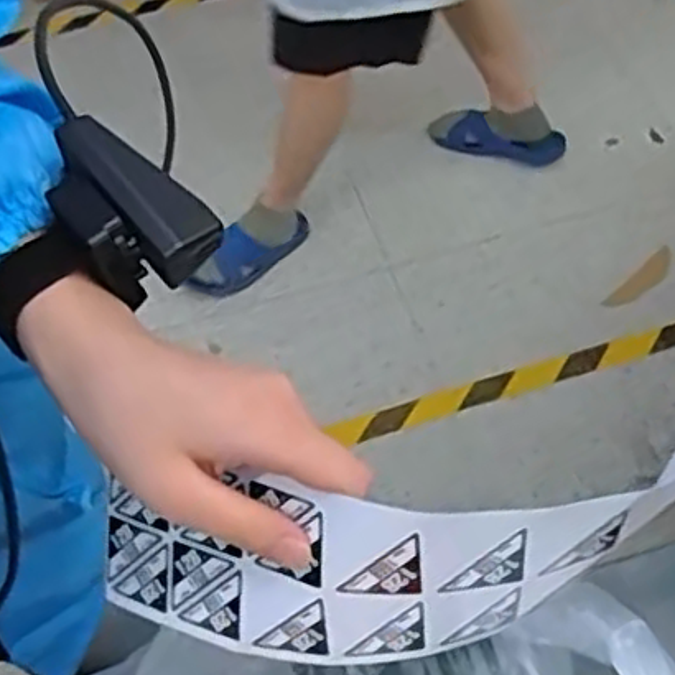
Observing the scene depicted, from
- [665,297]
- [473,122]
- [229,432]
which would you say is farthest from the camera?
[473,122]

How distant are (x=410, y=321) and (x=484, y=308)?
0.414ft

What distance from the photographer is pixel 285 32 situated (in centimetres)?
129.6

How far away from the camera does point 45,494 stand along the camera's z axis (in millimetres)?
551

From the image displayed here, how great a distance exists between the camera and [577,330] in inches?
59.42

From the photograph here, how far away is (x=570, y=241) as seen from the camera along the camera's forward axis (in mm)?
1632

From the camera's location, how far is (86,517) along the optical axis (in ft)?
2.12

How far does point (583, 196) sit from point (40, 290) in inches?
57.44

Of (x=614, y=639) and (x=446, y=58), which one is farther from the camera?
(x=446, y=58)

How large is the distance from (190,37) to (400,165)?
0.66 metres

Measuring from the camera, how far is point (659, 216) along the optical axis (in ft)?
5.32

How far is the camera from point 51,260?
375 mm

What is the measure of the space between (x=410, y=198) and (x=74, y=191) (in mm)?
1384

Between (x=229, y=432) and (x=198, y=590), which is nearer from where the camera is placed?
(x=229, y=432)

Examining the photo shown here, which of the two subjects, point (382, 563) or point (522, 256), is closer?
point (382, 563)

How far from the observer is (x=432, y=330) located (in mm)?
1545

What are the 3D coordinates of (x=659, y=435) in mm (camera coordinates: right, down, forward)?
(472, 144, 1375)

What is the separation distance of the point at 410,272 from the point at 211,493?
4.238 feet

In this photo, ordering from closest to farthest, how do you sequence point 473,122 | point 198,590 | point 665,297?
point 198,590, point 665,297, point 473,122

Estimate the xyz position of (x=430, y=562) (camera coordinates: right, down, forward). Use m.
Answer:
(0.034, 0.081, 0.340)

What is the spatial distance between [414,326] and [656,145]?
0.59 meters

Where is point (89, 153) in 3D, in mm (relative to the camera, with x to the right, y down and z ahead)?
(-95, -70, 371)

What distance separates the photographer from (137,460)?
0.34 m
